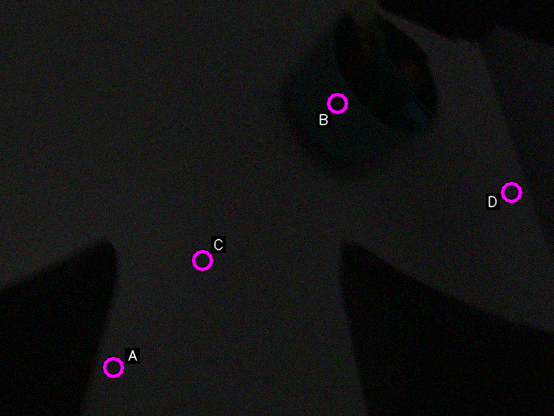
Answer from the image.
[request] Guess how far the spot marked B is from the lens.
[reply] 42.4 centimetres.
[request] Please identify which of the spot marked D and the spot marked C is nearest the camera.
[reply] The spot marked C.
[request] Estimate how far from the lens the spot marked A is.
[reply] 30.6 centimetres.
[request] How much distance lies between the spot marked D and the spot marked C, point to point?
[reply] 54.3 centimetres.
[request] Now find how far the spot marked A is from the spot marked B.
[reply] 31.0 centimetres.
